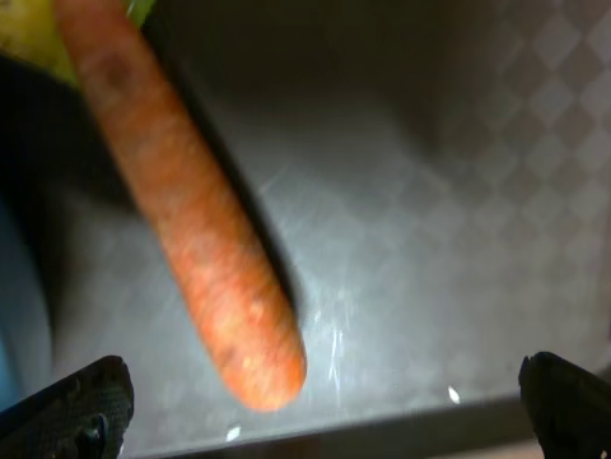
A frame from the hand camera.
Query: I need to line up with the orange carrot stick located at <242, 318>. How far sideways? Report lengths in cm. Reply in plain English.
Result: To line the gripper up with the orange carrot stick located at <242, 318>, it needs to move 2.2 cm left.
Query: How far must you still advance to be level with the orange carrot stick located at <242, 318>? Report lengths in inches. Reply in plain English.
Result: The axial distance from the jaws to the orange carrot stick located at <242, 318> is 0.8 in.
